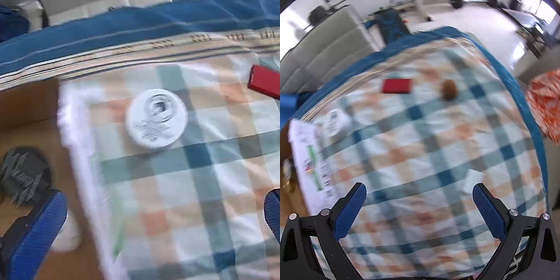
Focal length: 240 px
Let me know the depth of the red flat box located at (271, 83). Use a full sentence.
The photo places the red flat box located at (271, 83) at a depth of 28.8cm.
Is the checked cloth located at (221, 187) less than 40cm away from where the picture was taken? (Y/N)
Y
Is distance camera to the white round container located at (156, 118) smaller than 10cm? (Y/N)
N
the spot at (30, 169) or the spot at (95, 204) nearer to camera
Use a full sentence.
Of the spot at (30, 169) and the spot at (95, 204), the lower depth value goes to the spot at (95, 204).
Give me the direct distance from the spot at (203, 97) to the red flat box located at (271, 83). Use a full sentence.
The direct distance between the spot at (203, 97) and the red flat box located at (271, 83) works out to 10.0cm.
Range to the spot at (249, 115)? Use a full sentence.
The spot at (249, 115) has a depth from the camera of 29.1cm.
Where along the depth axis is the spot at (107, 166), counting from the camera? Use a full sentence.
The z-distance from the camera to the spot at (107, 166) is 29.6cm.
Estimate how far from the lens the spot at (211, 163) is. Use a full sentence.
Looking through the camera, the spot at (211, 163) is about 29.0cm away.
